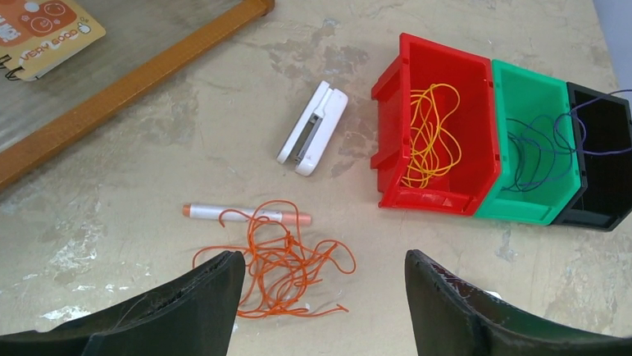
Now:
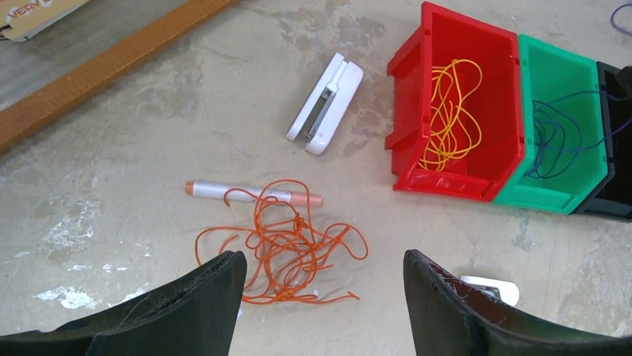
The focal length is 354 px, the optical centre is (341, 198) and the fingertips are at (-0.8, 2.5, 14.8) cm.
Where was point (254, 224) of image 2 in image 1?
[247, 242]
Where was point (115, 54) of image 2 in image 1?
[117, 89]
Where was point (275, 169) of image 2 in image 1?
[266, 190]
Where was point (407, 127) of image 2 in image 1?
[391, 147]
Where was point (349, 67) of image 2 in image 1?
[335, 94]
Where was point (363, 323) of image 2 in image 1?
[353, 335]
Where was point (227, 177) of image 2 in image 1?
[222, 199]
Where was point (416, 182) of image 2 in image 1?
[400, 199]
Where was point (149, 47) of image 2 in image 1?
[149, 82]
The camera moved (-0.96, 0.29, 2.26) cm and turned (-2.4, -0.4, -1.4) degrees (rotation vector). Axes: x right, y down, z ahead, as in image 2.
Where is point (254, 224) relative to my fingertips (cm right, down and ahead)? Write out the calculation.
Match in image 1: (247, 242)
Lens distortion: small
Without the rotation = (247, 242) rotated by (2.4, 0.4, 1.4) degrees = (249, 225)
Shift in x = 249 − 254 = -5 px, too small to triangulate
Depth by eye ≈ 32.6 cm
Right of the camera = (x − centre x) × depth / focal length = (254 − 341) × 32.6 / 354 = -8.0 cm
Down from the camera = (y − centre y) × depth / focal length = (224 − 198) × 32.6 / 354 = 2.4 cm
From the fingertips = (right, down, depth) − fingertips = (-8.0, 2.4, 32.6) − (-0.8, 2.5, 14.8) = (-7.2, -0.1, 17.8) cm
Is that point where the fingertips would close? no
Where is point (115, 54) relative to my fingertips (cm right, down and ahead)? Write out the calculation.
Match in image 1: (117, 89)
Lens distortion: small
Without the rotation = (117, 89) rotated by (2.4, 0.4, 1.4) degrees = (120, 68)
Shift in y = 68 − 54 = 14 px
Pixels from centre = 68 − 198 = -130 px
Depth = (focal length × move down − pixels from centre × move ahead) / shift = (354 × 0.29 − (-130) × 2.26) / 14 = (102.66 − (-293.8)) / 14 = 396.46 / 14 = 28.3 cm
Right of the camera ≈ -18.3 cm
Down from the camera ≈ -11.7 cm
From the fingertips = (right, down, depth) − fingertips = (-18.3, -11.7, 28.3) − (-0.8, 2.5, 14.8) = (-17.5, -14.2, 13.5) cm
Is that point where the fingertips would close? no
